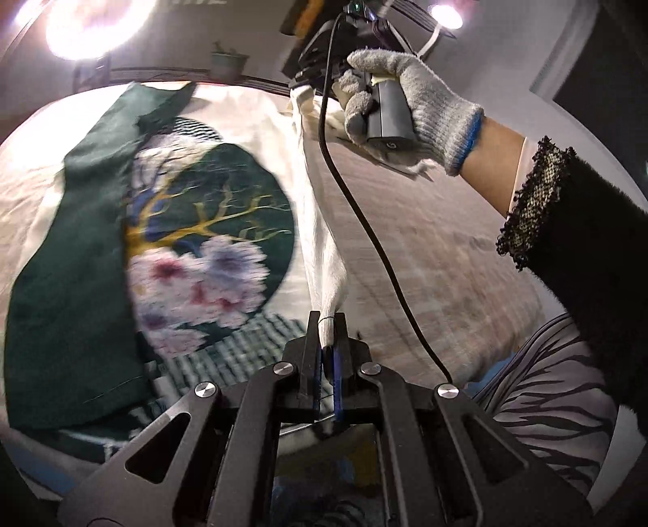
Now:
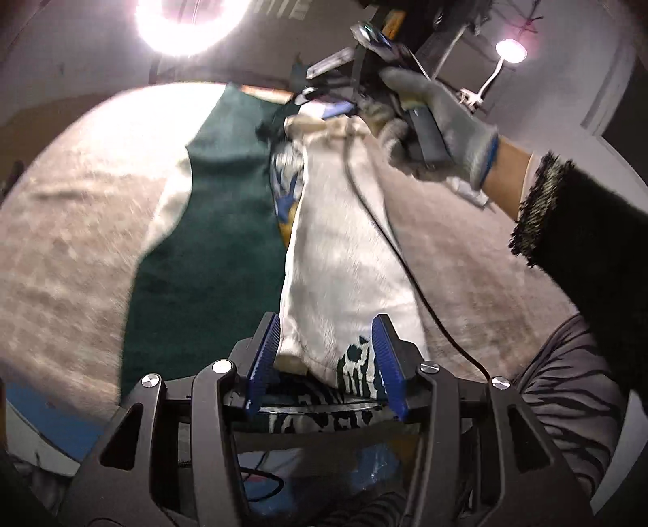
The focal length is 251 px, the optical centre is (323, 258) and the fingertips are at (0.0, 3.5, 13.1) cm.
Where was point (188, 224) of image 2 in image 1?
[50, 242]
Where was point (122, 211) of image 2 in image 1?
[10, 240]
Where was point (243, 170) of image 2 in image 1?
[107, 173]
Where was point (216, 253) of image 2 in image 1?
[67, 270]
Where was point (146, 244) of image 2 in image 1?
[17, 270]
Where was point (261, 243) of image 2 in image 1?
[103, 253]
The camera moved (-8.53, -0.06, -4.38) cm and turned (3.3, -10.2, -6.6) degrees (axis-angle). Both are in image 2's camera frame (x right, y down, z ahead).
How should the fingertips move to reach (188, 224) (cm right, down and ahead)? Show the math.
In image 1: (50, 242)
Lens distortion: too large to triangulate
Depth ≈ 19.6 cm
Right of the camera ≈ -11.8 cm
Down from the camera ≈ -3.0 cm
Offset = (right, down, depth) - fingertips = (-11.8, -3.0, 19.6) - (0.0, 3.5, 13.1) = (-11.8, -6.5, 6.5) cm
If I closed now, would that point be between the fingertips? no
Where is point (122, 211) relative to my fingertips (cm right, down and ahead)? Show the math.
In image 1: (10, 240)
Lens distortion: too large to triangulate
Depth ≈ 18.1 cm
Right of the camera ≈ -19.5 cm
Down from the camera ≈ -4.6 cm
Offset = (right, down, depth) - fingertips = (-19.5, -4.6, 18.1) - (0.0, 3.5, 13.1) = (-19.5, -8.1, 5.0) cm
If I closed now, would that point be between the fingertips? no
